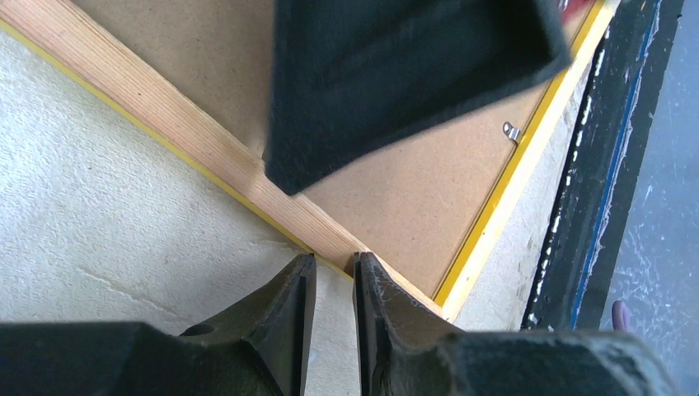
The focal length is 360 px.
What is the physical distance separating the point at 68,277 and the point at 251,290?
62 mm

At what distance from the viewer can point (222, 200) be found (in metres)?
0.138

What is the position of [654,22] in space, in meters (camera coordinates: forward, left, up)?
(0.322, -0.274, 0.164)

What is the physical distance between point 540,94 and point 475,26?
0.188m

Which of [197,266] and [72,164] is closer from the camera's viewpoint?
[72,164]

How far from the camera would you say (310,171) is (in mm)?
96

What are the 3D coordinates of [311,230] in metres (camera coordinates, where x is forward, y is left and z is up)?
(0.140, 0.017, -0.011)

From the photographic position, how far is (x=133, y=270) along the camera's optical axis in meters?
0.124

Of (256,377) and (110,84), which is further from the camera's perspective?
(110,84)

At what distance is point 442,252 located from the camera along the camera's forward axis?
194 millimetres

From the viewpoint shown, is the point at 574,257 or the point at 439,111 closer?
the point at 439,111

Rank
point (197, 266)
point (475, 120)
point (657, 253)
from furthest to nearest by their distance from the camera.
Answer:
point (657, 253), point (475, 120), point (197, 266)

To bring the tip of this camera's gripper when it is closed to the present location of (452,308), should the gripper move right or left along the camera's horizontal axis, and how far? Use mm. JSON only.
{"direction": "right", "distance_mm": 60}

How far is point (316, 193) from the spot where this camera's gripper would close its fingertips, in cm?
2.9

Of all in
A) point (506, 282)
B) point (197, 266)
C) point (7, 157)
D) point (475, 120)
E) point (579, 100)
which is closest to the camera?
point (7, 157)

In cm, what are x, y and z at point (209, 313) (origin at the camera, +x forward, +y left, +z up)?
(14.0, 5.8, -4.4)

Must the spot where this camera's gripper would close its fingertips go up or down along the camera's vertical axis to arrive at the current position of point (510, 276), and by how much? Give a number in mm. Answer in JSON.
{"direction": "down", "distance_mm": 28}

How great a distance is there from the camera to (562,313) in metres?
0.288

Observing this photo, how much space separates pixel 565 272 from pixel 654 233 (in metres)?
0.175

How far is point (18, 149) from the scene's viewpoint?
105 millimetres

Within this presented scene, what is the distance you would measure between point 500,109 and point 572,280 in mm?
171

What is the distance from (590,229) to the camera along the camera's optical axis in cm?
29.8

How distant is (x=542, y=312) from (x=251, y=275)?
23.5cm

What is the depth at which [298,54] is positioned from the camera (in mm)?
76

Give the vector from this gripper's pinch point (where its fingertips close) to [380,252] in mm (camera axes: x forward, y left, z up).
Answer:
(22, -20, 1)

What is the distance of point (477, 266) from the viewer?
197 millimetres

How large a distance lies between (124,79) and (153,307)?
0.259ft
